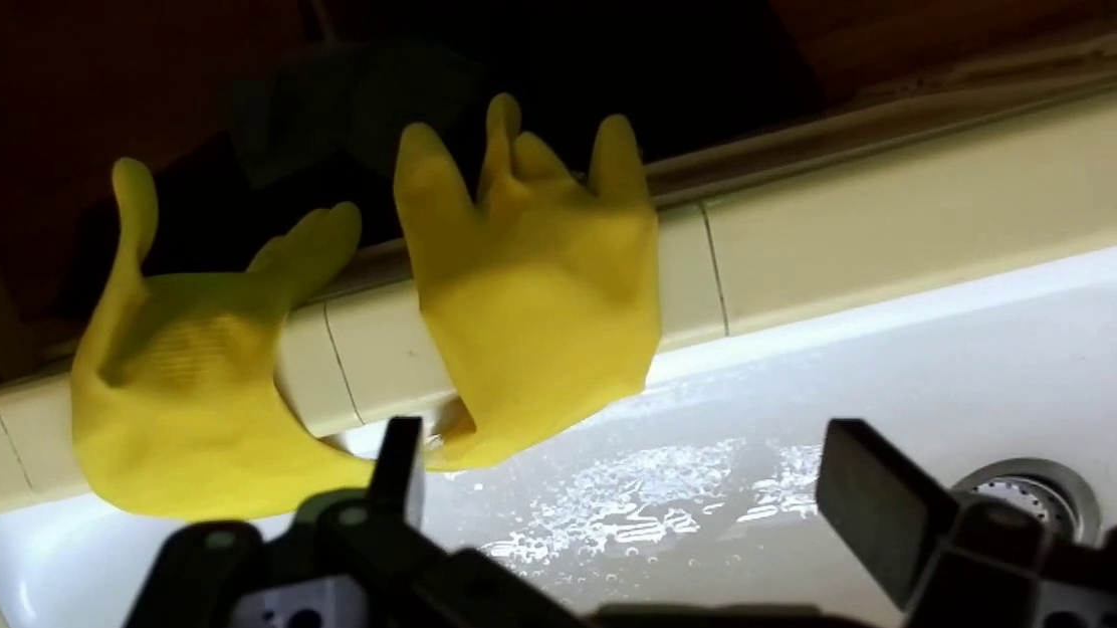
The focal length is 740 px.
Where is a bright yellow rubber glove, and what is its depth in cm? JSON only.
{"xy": [534, 257], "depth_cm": 27.0}
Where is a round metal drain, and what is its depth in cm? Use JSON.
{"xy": [1034, 485], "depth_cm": 49.6}
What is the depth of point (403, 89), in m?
1.001
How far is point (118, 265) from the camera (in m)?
0.325
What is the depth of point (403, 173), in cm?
31.3
